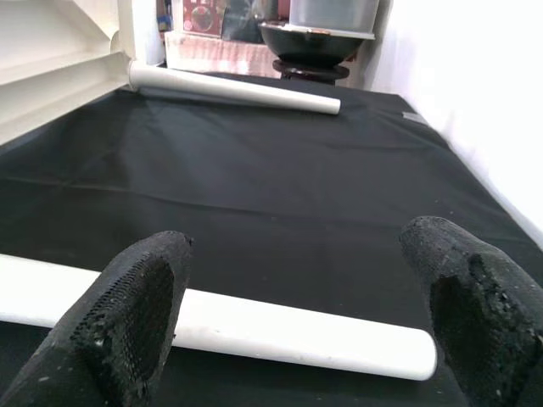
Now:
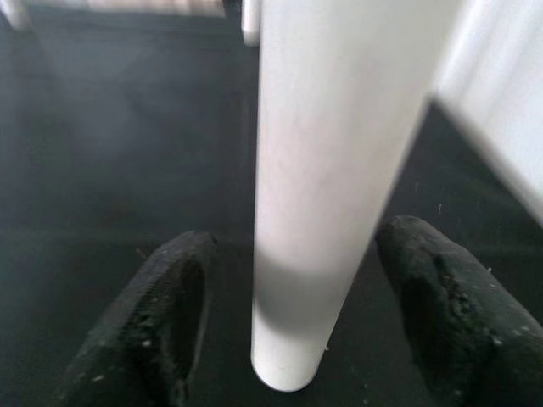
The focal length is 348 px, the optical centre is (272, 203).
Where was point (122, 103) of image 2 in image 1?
[257, 141]
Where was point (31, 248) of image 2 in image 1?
[245, 202]
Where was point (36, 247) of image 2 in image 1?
[246, 201]
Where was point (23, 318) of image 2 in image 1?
[255, 225]
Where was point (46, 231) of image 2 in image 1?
[248, 196]
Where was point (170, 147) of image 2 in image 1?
[295, 165]
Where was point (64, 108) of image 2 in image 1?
[225, 141]
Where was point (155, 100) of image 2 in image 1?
[276, 140]
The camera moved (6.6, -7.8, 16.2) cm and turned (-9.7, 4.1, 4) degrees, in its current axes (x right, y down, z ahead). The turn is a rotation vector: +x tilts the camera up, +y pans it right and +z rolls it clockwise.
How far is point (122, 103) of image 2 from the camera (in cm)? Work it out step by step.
Match in image 1: (257, 141)
Lens distortion: small
Without the rotation = (257, 141) rotated by (9.7, -4.1, -4) degrees = (224, 79)
Disparity in x = 224 - 122 = 102 px
Pixels from centre = 224 - 272 = -48 px
Depth = (focal length * move right - pixels from centre * move ahead) / disparity = (348 * 6.6 - (-48) * 16.2) / 102 = (2296.8 - (-777.6)) / 102 = 3074.4 / 102 = 30.1 cm
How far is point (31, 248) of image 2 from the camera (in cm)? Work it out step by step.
Match in image 1: (245, 202)
Lens distortion: small
Without the rotation = (245, 202) rotated by (9.7, -4.1, -4) degrees = (217, 145)
Disparity in x = 217 - 31 = 186 px
Pixels from centre = 217 - 272 = -55 px
Depth = (focal length * move right - pixels from centre * move ahead) / disparity = (348 * 6.6 - (-55) * 16.2) / 186 = (2296.8 - (-891)) / 186 = 3187.8 / 186 = 17.1 cm
